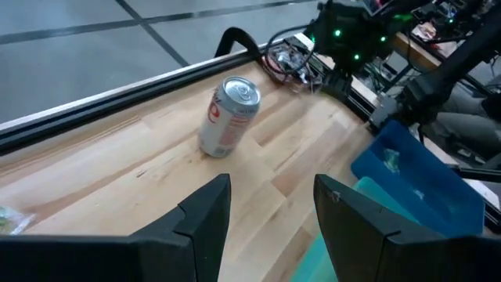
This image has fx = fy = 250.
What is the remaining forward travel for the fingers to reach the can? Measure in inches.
9 inches.
